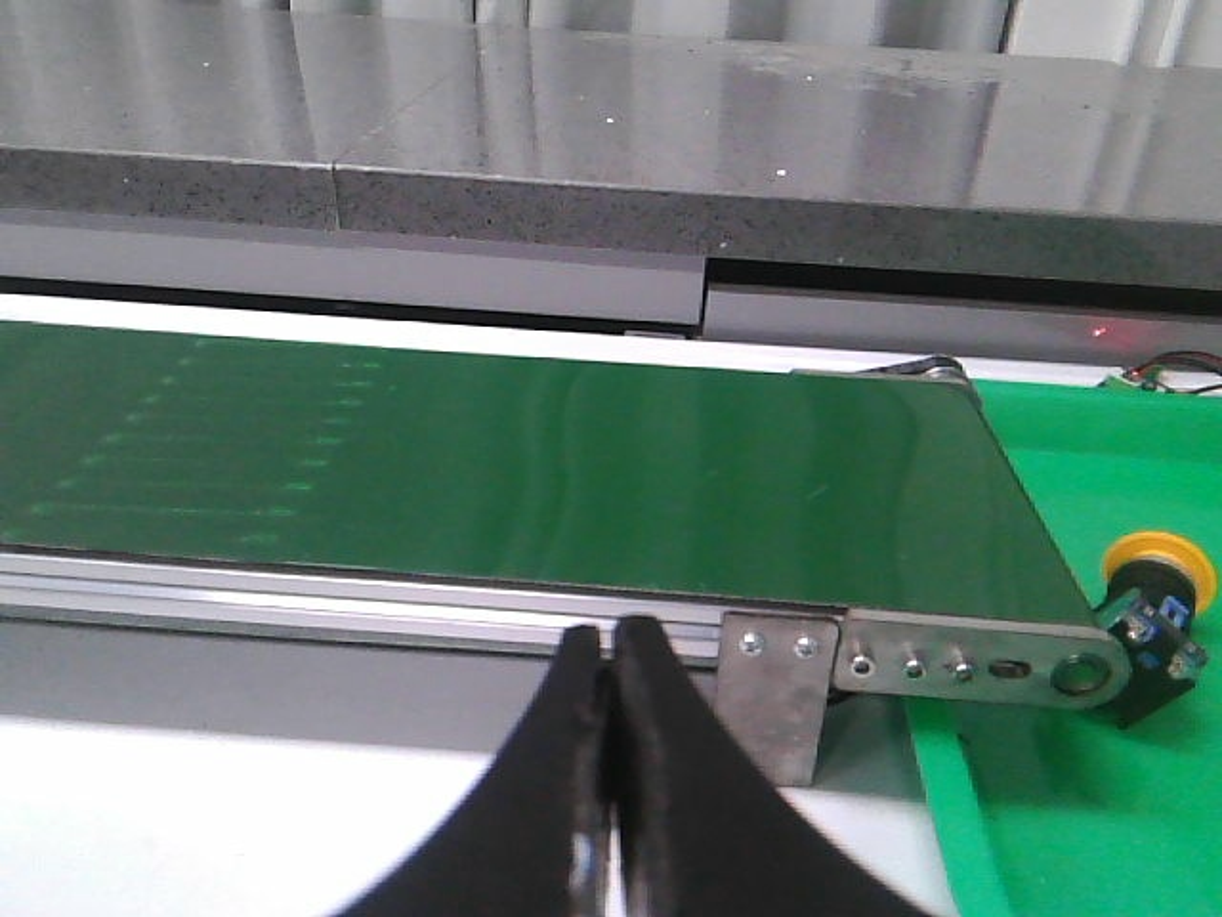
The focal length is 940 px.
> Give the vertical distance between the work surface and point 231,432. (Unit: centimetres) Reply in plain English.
Point 231,432 is 7.1 cm above the work surface.
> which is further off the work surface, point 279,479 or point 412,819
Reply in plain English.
The one that's higher is point 279,479.
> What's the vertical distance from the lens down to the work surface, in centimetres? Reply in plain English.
The lens's height over the work surface is 25.2 cm.
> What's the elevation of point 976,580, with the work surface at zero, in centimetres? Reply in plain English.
Point 976,580 is 7.1 cm above the work surface.
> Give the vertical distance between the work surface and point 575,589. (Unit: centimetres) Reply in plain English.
Point 575,589 is 7.0 cm above the work surface.
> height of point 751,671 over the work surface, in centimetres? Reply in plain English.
Point 751,671 is 4.9 cm above the work surface.
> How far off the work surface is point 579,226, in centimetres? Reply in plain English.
Relative to the work surface, the height of point 579,226 is 6.9 cm.
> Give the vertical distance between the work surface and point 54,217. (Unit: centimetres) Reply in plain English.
Relative to the work surface, the height of point 54,217 is 5.0 cm.
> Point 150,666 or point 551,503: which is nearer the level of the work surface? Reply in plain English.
The one that's lower is point 150,666.
